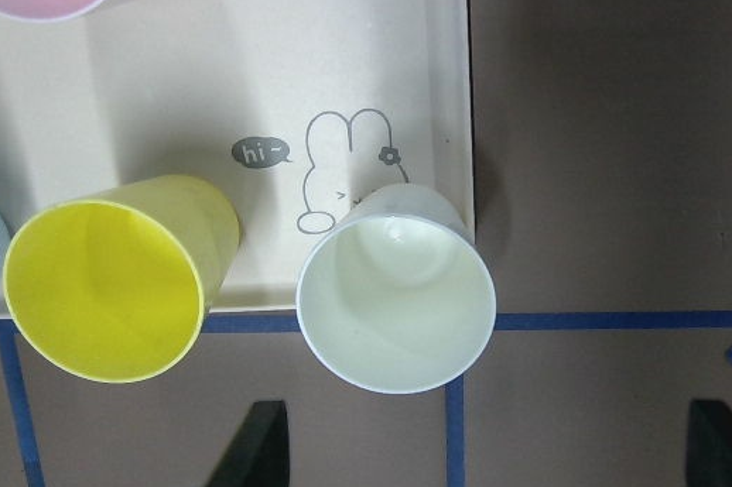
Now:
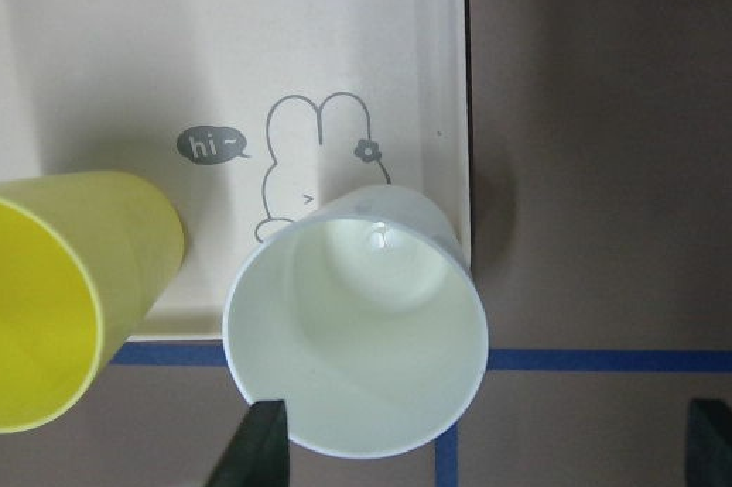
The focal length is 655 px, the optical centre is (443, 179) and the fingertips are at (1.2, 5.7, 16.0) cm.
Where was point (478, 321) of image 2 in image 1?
[487, 289]
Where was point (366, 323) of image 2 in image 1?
[396, 294]
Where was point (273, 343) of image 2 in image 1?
[327, 311]
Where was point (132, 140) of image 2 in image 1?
[194, 149]
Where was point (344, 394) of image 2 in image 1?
[380, 348]
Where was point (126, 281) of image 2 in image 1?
[212, 265]
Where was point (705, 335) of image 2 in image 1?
[661, 299]
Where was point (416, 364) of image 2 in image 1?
[436, 325]
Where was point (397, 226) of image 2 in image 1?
[419, 218]
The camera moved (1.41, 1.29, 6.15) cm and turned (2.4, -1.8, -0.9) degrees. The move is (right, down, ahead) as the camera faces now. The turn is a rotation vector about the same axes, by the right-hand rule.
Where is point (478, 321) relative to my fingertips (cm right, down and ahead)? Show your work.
Match in image 1: (487, 289)
Lens distortion: small
Corrected for the turn = (487, 289) rotated by (-2.4, 1.8, 0.9) degrees = (506, 319)
Shift in x = 506 − 478 = 28 px
Pixels from centre = 506 − 443 = 63 px
Depth = (focal length × move right − pixels from centre × move ahead) / shift = (655 × 1.41 − 63 × 6.15) / 28 = (923.55 − 387.45) / 28 = 536.1 / 28 = 19.1 cm
Right of the camera = (x − centre x) × depth / focal length = (478 − 443) × 19.1 / 655 = 1.0 cm
Down from the camera = (y − centre y) × depth / focal length = (321 − 179) × 19.1 / 655 = 4.1 cm
Offset = (right, down, depth) − fingertips = (1.0, 4.1, 19.1) − (1.2, 5.7, 16.0) = (-0.2, -1.6, 3.1) cm
Between the fingers? no
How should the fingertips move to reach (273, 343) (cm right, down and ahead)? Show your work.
Match in image 1: (327, 311)
Lens distortion: small
Corrected for the turn = (327, 311) rotated by (-2.4, 1.8, 0.9) degrees = (345, 337)
Shift in x = 345 − 273 = 72 px
Pixels from centre = 345 − 443 = -98 px
Depth = (focal length × move right − pixels from centre × move ahead) / shift = (655 × 1.41 − (-98) × 6.15) / 72 = (923.55 − (-602.7)) / 72 = 1526.25 / 72 = 21.2 cm
Right of the camera = (x − centre x) × depth / focal length = (273 − 443) × 21.2 / 655 = -5.5 cm
Down from the camera = (y − centre y) × depth / focal length = (343 − 179) × 21.2 / 655 = 5.3 cm
Offset = (right, down, depth) − fingertips = (-5.5, 5.3, 21.2) − (1.2, 5.7, 16.0) = (-6.7, -0.4, 5.2) cm
Between the fingers? no
